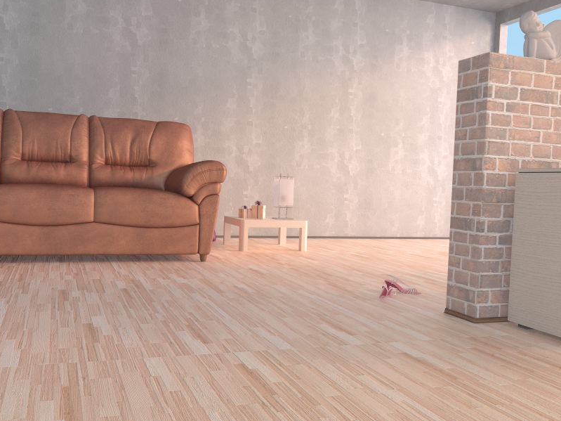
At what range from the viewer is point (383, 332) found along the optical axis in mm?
2225

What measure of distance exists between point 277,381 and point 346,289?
1550 millimetres

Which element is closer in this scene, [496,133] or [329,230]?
[496,133]

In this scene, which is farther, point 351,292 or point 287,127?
point 287,127

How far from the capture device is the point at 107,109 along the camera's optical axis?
5.44 metres

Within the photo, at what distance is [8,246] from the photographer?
3615mm

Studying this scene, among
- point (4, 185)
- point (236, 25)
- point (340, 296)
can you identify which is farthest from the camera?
point (236, 25)

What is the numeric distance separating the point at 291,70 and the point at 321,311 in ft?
12.6

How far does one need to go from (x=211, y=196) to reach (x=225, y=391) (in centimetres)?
255

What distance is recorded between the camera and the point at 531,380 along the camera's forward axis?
66.9 inches

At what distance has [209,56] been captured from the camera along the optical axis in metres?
5.71

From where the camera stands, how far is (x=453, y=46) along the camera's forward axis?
658 centimetres

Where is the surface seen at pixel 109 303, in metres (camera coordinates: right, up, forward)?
(-0.70, -0.38, 2.58)

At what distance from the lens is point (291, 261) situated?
13.9 ft

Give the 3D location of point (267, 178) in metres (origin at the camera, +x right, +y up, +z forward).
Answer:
(-0.13, 0.30, 5.96)

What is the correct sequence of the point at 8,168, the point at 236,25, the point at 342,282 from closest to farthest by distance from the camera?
1. the point at 342,282
2. the point at 8,168
3. the point at 236,25

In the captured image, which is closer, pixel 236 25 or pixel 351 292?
pixel 351 292

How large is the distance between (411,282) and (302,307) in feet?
3.43

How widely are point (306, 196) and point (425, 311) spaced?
11.6ft

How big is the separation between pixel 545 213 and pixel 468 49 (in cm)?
486

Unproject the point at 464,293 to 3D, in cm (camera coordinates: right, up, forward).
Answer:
(74, -34, 250)

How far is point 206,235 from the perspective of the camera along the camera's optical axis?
400 centimetres

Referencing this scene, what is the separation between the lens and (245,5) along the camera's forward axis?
5.80 meters
